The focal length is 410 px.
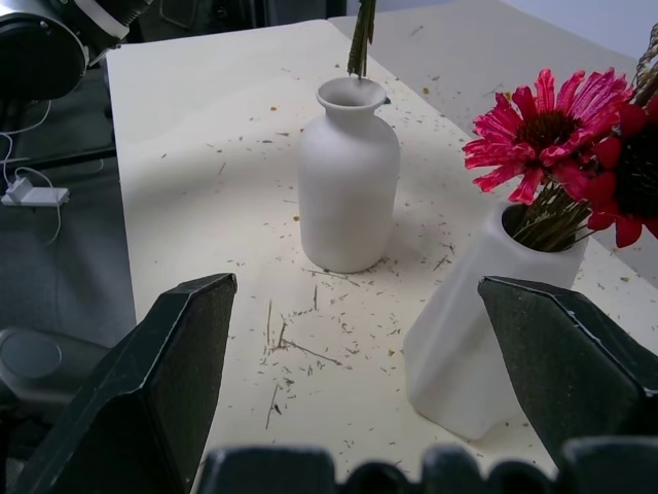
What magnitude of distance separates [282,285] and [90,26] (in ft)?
0.763

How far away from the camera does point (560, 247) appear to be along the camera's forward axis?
0.159 metres

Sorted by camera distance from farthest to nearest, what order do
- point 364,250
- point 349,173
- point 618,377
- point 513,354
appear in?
point 364,250, point 349,173, point 513,354, point 618,377

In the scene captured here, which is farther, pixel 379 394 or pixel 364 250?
pixel 364 250

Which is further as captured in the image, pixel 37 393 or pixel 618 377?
pixel 37 393

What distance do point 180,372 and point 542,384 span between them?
68mm

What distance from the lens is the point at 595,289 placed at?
321mm

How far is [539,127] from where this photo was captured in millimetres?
138

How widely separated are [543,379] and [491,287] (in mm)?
30

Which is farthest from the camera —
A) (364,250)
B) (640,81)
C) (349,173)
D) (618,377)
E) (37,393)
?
(37,393)

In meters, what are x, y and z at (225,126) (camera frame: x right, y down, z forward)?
(-0.117, -0.141, 0.482)

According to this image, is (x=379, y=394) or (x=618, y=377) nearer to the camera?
(x=618, y=377)

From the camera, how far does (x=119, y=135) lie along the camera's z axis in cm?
46.7

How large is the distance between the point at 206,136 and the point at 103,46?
16.7 centimetres

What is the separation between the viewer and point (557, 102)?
139mm

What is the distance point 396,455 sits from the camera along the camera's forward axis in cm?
23.4

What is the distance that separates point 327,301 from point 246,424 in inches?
4.13

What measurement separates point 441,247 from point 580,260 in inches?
7.61

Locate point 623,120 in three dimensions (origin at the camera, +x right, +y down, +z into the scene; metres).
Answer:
(0.085, -0.035, 0.114)

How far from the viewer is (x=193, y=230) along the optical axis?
36.0cm

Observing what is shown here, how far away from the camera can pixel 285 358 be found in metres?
0.276

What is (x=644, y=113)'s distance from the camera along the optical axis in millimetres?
112

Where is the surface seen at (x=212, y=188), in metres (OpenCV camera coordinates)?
(-0.110, -0.055, 0.400)
